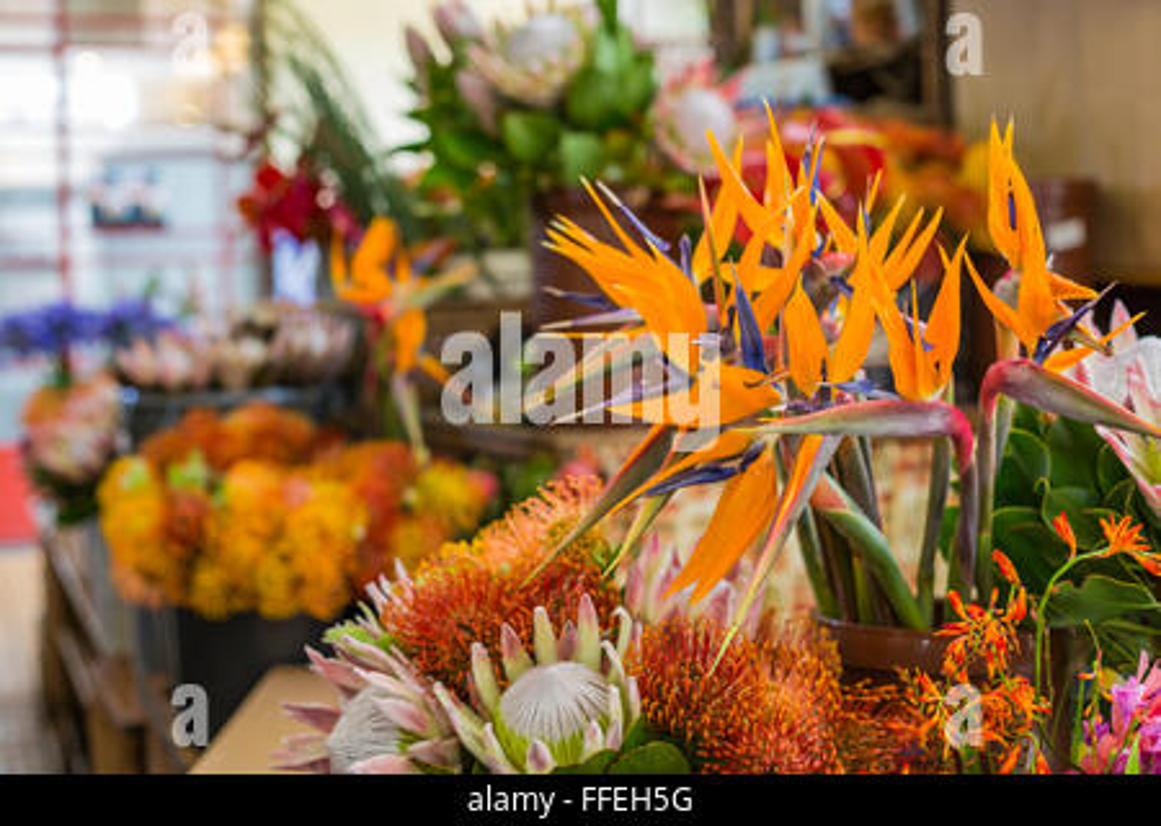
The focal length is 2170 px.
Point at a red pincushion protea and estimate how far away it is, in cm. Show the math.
Location: (499, 587)
Opposite edges: (401, 646), (597, 491)
Size in the image = √((597 - 401)² + (646 - 491)²) = 250 px
True size ≈ 16.7 cm
Distance = focal length · true size / size in the image = 2170 · 16.7 / 250 = 145.0 cm
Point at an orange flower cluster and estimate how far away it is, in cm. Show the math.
Location: (274, 514)
Opposite edges: (104, 525), (486, 504)
Size in the image = √((486 - 104)² + (525 - 504)²) = 383 px
True size ≈ 40.9 cm
Distance = focal length · true size / size in the image = 2170 · 40.9 / 383 = 231.7 cm
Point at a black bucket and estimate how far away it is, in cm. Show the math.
Location: (220, 651)
Opposite edges: (138, 656), (318, 644)
Size in the image = √((318 - 138)² + (656 - 644)²) = 180 px
True size ≈ 19.7 cm
Distance = focal length · true size / size in the image = 2170 · 19.7 / 180 = 237.5 cm
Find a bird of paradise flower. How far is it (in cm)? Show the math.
Location: (396, 308)
Opposite edges: (377, 218), (424, 460)
Size in the image = √((424 - 377)² + (460 - 218)²) = 247 px
True size ≈ 25.9 cm
Distance = focal length · true size / size in the image = 2170 · 25.9 / 247 = 227.5 cm
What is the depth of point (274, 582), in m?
2.263
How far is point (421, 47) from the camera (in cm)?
229.0
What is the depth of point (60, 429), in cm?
321.8
